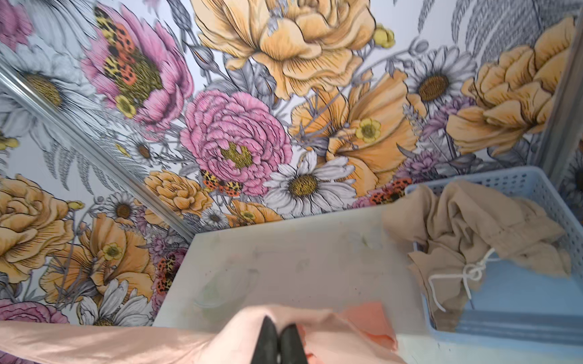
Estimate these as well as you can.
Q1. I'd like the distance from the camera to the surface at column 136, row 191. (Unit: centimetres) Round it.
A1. ~86 centimetres

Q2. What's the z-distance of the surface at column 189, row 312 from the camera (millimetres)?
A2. ~740 millimetres

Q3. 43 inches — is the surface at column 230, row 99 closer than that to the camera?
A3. yes

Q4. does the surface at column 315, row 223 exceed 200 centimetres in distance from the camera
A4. no

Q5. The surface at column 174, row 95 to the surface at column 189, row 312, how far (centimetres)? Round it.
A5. ~66 centimetres

